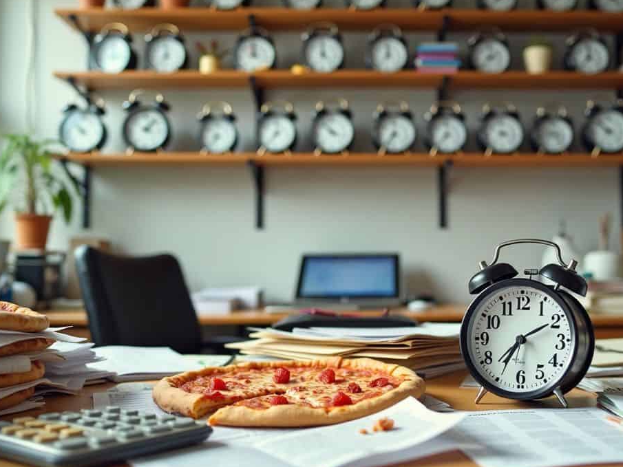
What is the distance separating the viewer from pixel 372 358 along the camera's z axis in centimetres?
126

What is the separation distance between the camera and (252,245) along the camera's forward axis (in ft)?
11.6

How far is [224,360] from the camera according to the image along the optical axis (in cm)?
144

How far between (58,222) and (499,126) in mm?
2296

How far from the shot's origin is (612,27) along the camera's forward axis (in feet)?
10.9

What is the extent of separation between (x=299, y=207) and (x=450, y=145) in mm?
839

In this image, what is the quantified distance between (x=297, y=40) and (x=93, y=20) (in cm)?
101

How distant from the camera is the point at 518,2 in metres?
3.48

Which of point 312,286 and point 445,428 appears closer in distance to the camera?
point 445,428

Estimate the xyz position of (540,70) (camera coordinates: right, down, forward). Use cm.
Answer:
(112, -80, 324)

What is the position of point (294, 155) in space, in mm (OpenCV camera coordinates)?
(-80, -373, 3230)

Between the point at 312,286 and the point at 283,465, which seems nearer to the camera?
the point at 283,465

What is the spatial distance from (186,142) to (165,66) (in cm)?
39

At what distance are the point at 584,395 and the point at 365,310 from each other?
6.71 feet

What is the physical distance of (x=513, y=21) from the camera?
10.8 feet

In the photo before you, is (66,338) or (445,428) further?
(66,338)

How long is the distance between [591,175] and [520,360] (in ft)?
9.04

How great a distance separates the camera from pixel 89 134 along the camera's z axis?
3421 millimetres

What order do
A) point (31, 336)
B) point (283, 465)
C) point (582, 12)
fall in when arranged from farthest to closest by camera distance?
point (582, 12) → point (31, 336) → point (283, 465)

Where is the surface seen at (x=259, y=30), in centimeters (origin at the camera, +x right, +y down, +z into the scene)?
(-26, -101, 338)

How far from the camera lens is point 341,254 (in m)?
3.37

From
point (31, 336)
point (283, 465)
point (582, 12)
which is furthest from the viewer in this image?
point (582, 12)

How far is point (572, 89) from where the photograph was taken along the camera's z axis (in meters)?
3.44
